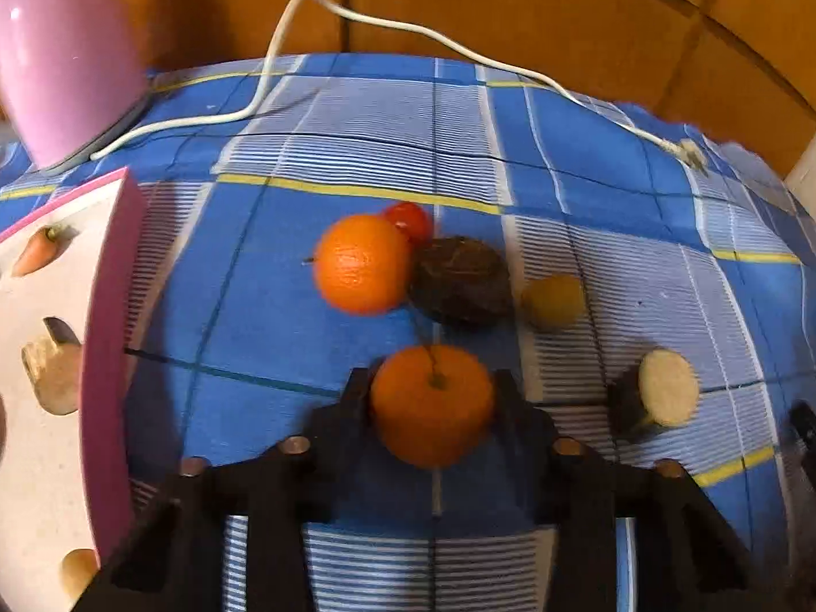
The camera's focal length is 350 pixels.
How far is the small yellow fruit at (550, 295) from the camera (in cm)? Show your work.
Actual size ≈ 2.4 cm
Endpoints: (547, 276), (557, 331)
Apparent size = √((557 − 547)² + (331 − 276)²) = 56 px
Distance from the camera = focal length × actual size / apparent size = 350 × 2.4 / 56 = 15.0 cm
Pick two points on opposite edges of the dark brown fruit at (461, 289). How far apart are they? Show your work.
Actual size ≈ 3.9 cm
Endpoints: (458, 327), (466, 236)
Apparent size = √((466 − 458)² + (327 − 236)²) = 91 px
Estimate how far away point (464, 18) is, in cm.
28.4
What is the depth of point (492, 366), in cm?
13.9
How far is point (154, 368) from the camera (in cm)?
11.0
